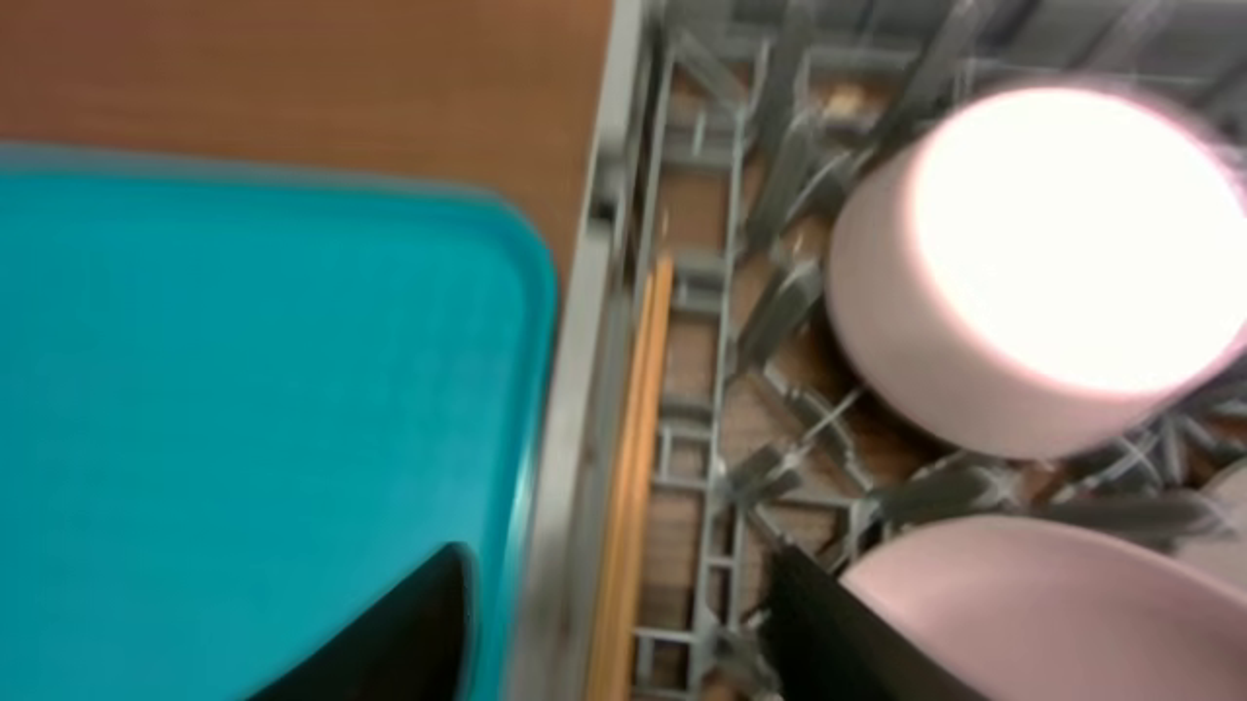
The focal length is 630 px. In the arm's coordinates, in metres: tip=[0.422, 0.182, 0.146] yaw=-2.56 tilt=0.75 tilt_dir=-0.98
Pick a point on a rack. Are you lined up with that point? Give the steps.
Rack: pixel (595, 293)
Where the gripper would land if lowered straight down: (623, 566)
Gap right in the image ≈ -0.007 m
Gap up in the image ≈ 0.068 m
Image right, in the arm's axes = (cos(yaw), sin(yaw)) = (cos(-2.56), sin(-2.56)) = (-0.836, -0.549)
Image up, in the arm's axes = (-sin(yaw), cos(yaw)) = (0.549, -0.836)
Move = gap right × image right + gap up × image up = -0.007 × (-0.836, -0.549) + 0.068 × (0.549, -0.836) = (0.043, -0.053) m
New position = tip + move = (0.422, 0.182) + (0.043, -0.053) = (0.465, 0.129) m
Distance to move = √(0.043² + (-0.053)²) = 0.068 m
Lined up (within 0.02 m)? 0.068 ≥ 0.02, so no
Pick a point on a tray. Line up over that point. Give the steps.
Tray: pixel (232, 390)
Where the gripper would land if lowered straight down: (623, 566)
Gap right in the image ≈ -0.165 m
Gap up in the image ≈ 0.068 m
Image right, in the arm's axes = (cos(yaw), sin(yaw)) = (cos(-2.56), sin(-2.56)) = (-0.836, -0.549)
Image up, in the arm's axes = (-sin(yaw), cos(yaw)) = (0.549, -0.836)
Move = gap right × image right + gap up × image up = -0.165 × (-0.836, -0.549) + 0.068 × (0.549, -0.836) = (0.175, 0.034) m
New position = tip + move = (0.422, 0.182) + (0.175, 0.034) = (0.597, 0.216) m
Distance to move = √(0.175² + 0.034²) = 0.178 m
Lined up to begin with (within 0.02 m)? 0.178 ≥ 0.02, so no
